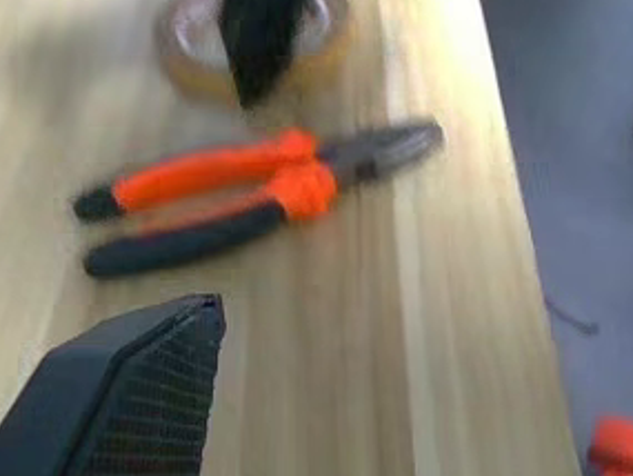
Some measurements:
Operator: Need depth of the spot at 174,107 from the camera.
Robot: 413 mm
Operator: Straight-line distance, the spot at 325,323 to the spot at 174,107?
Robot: 148 mm
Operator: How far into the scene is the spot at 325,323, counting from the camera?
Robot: 317 mm
